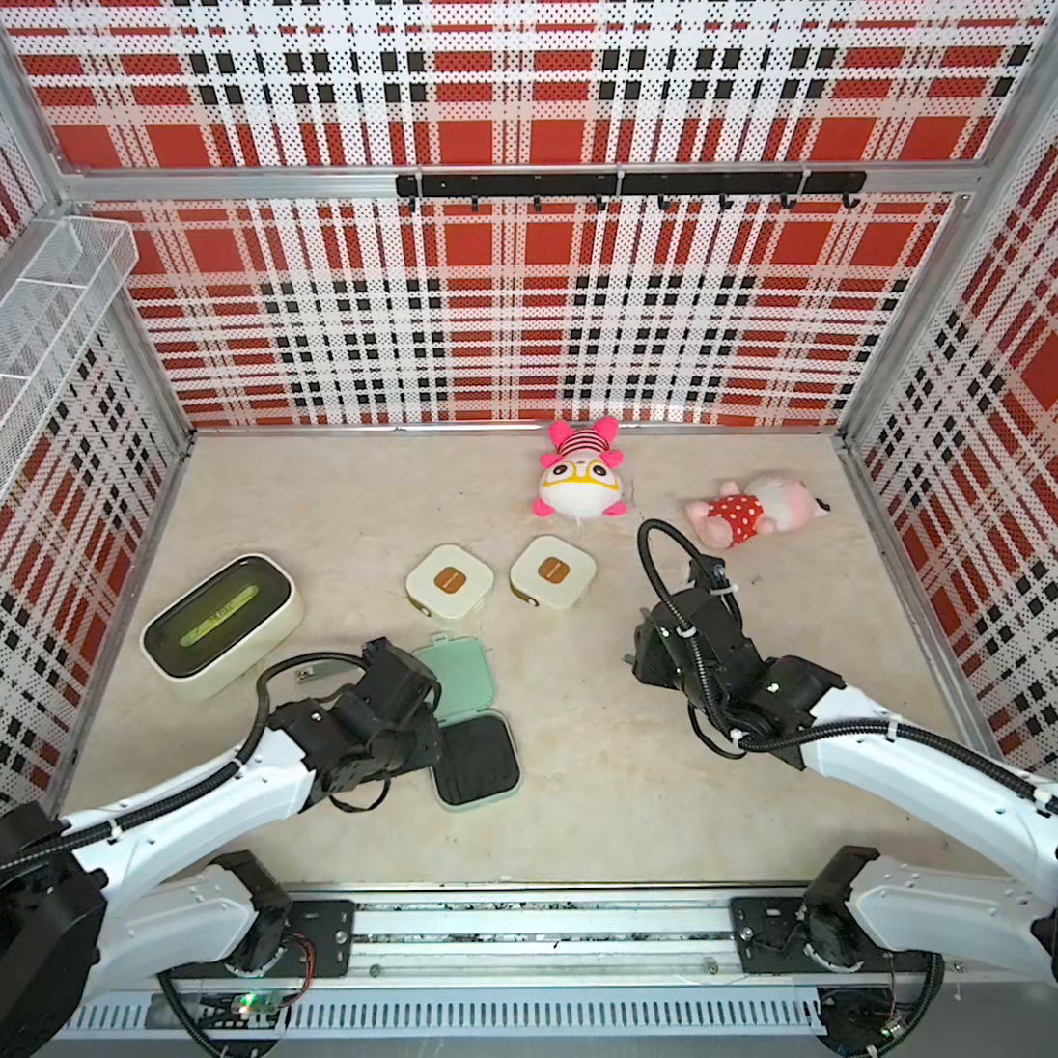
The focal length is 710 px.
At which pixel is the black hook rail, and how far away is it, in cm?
(411, 185), 89.3 cm
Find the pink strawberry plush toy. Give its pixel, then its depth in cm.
(769, 504), 104.2 cm
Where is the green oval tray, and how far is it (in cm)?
(232, 621), 93.5 cm
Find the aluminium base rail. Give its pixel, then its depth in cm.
(420, 970), 74.2 cm
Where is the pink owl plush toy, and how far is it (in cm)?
(580, 481), 107.3 cm
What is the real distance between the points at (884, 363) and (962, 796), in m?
0.84
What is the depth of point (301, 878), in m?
0.80
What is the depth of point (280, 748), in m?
0.58
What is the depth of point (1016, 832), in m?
0.45
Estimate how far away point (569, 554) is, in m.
1.05
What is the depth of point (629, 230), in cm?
99.7
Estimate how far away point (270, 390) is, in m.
1.22
